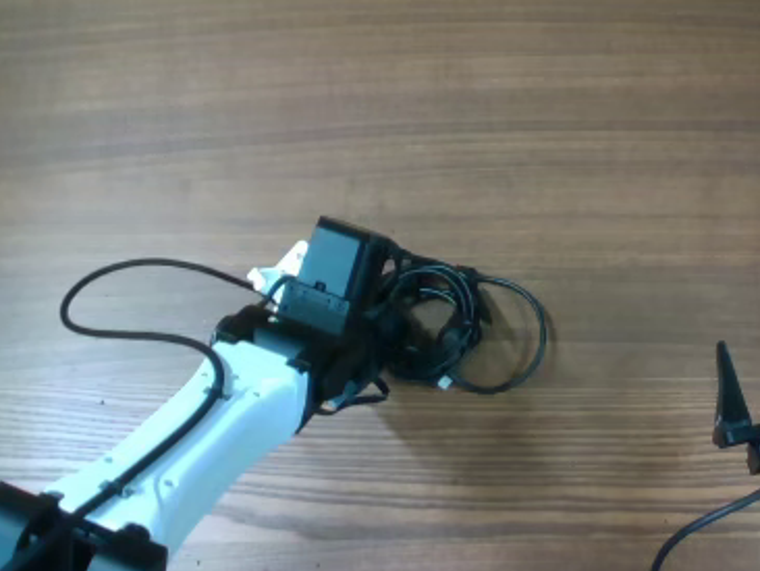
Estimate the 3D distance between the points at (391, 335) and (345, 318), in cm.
12.5
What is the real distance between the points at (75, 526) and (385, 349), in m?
0.369
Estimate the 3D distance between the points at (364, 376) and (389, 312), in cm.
5.8
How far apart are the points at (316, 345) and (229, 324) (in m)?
0.058
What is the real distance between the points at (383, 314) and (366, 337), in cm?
4.6
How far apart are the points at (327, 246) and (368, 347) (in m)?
0.113
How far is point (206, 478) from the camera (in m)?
0.509
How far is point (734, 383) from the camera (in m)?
0.710
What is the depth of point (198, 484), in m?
0.500
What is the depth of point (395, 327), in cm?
78.9
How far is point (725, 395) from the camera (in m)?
0.705
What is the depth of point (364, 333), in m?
0.748
